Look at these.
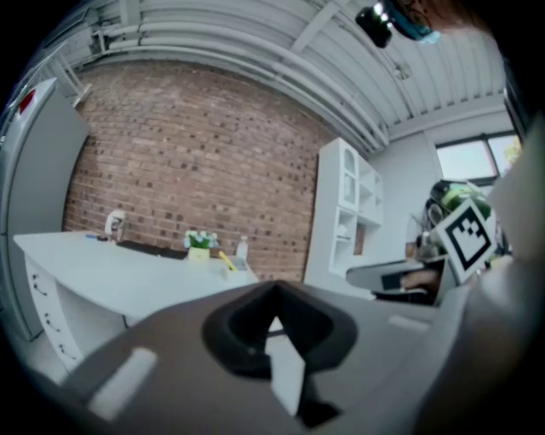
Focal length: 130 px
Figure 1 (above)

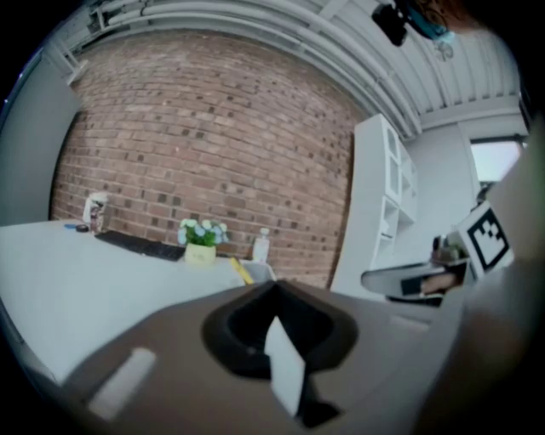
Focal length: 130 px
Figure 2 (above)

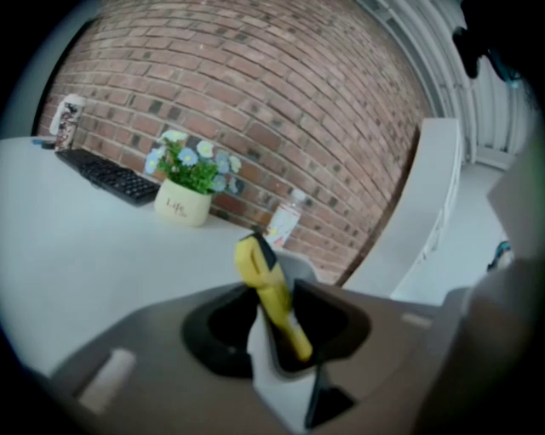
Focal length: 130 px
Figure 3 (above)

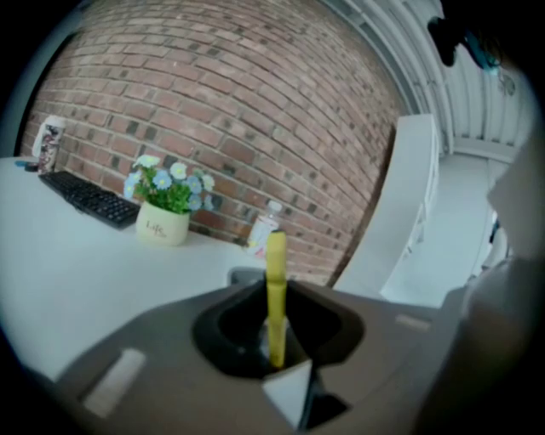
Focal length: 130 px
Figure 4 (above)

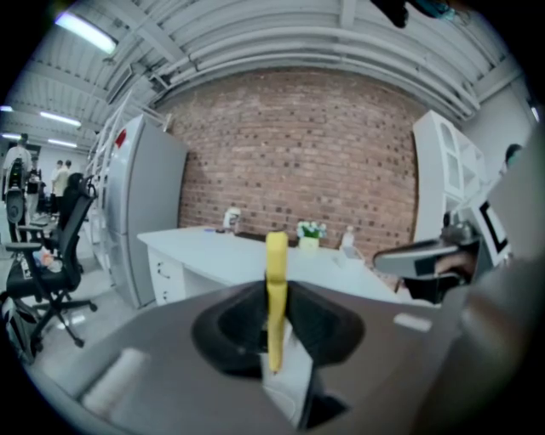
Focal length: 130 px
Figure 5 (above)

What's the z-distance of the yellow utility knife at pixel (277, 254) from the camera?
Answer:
Roughly 8.7 cm.
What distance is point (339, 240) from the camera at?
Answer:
I'd estimate 85.8 cm.
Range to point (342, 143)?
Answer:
I'd say 81.6 cm.
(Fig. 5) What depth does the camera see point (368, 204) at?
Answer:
About 80.5 cm.
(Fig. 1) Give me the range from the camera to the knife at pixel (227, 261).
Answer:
The depth is 50.7 cm.
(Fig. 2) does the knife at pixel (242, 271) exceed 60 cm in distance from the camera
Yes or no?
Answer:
no
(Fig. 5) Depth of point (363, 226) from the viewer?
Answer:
81.9 cm or so.
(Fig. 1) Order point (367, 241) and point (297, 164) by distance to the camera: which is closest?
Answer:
point (297, 164)
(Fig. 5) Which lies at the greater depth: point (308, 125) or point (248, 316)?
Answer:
Point (308, 125) is the farther one.
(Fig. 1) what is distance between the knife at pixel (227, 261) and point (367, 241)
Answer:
Close to 172.7 cm.
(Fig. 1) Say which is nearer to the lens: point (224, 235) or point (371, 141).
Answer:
It looks like point (224, 235) is nearer.
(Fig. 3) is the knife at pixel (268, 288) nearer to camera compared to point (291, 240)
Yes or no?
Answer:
yes
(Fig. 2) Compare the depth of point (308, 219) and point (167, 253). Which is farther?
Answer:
Point (308, 219) is more distant.
